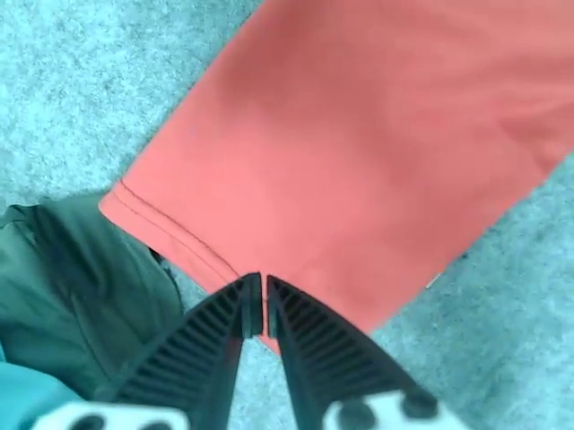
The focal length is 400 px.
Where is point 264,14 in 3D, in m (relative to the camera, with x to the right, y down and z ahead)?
(-0.009, -0.089, 0.180)

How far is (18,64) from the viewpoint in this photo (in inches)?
8.02

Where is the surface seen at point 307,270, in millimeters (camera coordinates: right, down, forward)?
(11, 28, 204)

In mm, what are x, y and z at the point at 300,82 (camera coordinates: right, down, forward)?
(7, -61, 186)

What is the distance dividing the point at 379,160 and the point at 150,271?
0.134m

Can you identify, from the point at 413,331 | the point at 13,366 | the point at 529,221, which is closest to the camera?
the point at 13,366

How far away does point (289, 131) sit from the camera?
0.625 ft

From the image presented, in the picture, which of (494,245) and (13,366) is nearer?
(13,366)

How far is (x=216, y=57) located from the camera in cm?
19.3

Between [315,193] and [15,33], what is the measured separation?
16.8 cm

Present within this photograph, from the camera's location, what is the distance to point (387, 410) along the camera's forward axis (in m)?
0.074

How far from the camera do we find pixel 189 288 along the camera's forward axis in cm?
22.6

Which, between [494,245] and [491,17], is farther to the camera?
[494,245]

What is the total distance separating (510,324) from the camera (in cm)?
21.5

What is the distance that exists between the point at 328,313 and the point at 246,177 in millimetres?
104

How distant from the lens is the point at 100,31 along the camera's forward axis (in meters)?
0.196

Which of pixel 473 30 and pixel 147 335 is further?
pixel 147 335

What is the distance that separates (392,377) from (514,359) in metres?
0.176

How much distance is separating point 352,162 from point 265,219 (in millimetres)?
50

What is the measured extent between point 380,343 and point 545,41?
167 mm

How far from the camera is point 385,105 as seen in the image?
19.2 cm

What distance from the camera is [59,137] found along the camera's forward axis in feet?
0.693

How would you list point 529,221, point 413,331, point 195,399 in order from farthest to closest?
point 413,331 > point 529,221 > point 195,399
